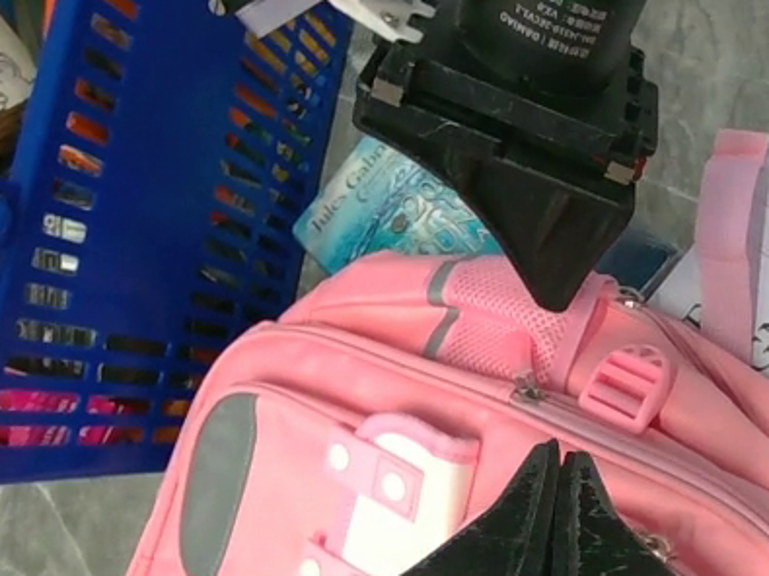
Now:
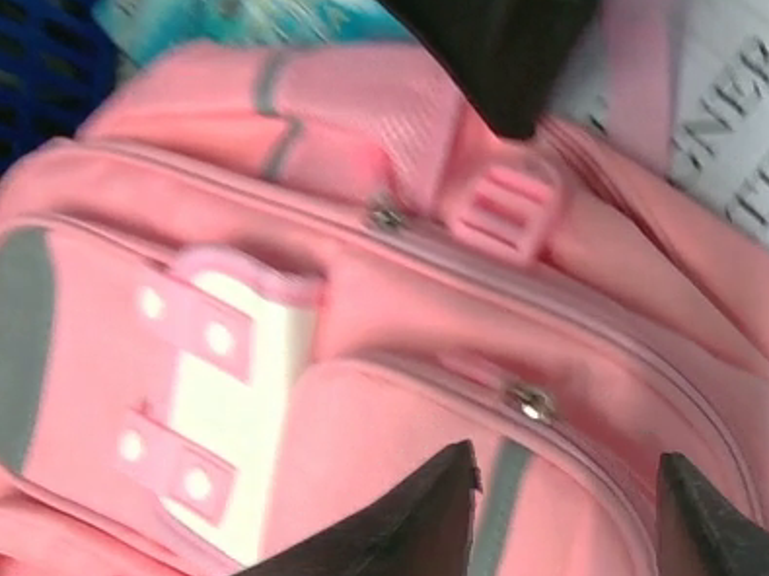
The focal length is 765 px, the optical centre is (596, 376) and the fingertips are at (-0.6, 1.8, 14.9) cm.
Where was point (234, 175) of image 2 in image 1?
[403, 354]
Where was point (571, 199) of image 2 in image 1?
[677, 380]
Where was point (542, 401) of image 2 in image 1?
[660, 545]
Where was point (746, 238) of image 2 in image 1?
out of view
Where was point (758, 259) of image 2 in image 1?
out of view
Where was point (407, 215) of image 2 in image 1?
[545, 389]
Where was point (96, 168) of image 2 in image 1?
[295, 346]
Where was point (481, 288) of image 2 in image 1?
[606, 451]
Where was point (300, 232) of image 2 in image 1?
[459, 402]
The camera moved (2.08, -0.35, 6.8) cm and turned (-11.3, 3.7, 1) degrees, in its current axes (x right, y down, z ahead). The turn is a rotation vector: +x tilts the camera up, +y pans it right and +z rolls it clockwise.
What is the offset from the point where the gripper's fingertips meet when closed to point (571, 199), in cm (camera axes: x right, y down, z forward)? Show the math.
In image 1: (677, 380)
Lens distortion: small
Corrected for the turn = (677, 380) rotated by (11.3, -3.7, -1) degrees = (627, 227)
Parallax in x = 627 - 571 = 56 px
Pixels from centre = 627 - 596 = 31 px
Depth = (focal length · move right - pixels from centre · move ahead) / parallax = (765 · 2.08 - 31 · 6.8) / 56 = (1591.2 - 210.8) / 56 = 1380.4 / 56 = 24.7 cm
Right of the camera = (x - centre x) · depth / focal length = (571 - 596) · 24.7 / 765 = -0.8 cm
Down from the camera = (y - centre y) · depth / focal length = (199 - 376) · 24.7 / 765 = -5.7 cm
From the fingertips = (right, down, depth) - fingertips = (-0.8, -5.7, 24.7) - (-0.6, 1.8, 14.9) = (-0.2, -7.5, 9.8) cm
Between the fingers? no
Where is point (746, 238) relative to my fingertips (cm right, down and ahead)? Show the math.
In image 1: out of view, so can't triangulate
Depth by eye ≈ 26.3 cm
Right of the camera = (x - centre x) · depth / focal length = (746 - 596) · 26.3 / 765 = 5.2 cm
Down from the camera = (y - centre y) · depth / focal length = (238 - 376) · 26.3 / 765 = -4.7 cm
From the fingertips = (right, down, depth) - fingertips = (5.2, -4.7, 26.3) - (-0.6, 1.8, 14.9) = (5.8, -6.5, 11.4) cm
Between the fingers? no
